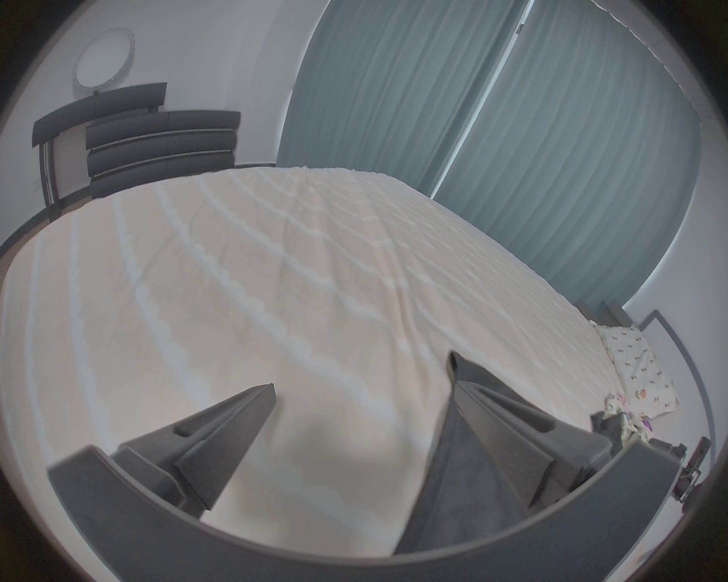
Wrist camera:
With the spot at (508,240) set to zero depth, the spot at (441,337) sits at -920 mm.
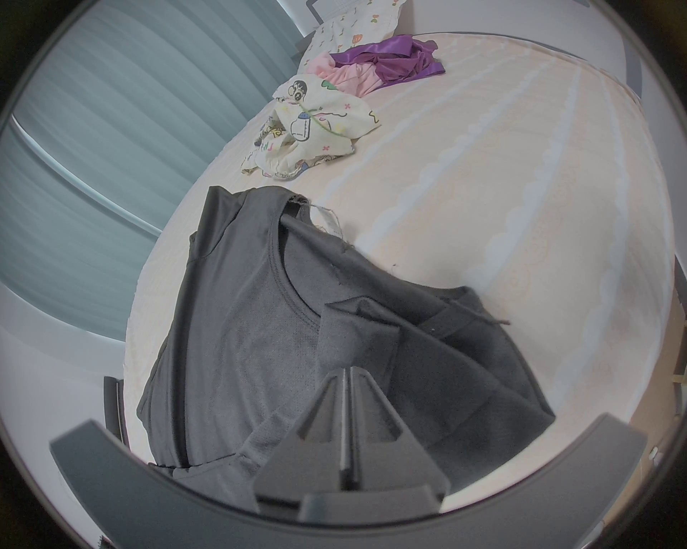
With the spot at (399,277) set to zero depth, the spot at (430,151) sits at 27 mm.
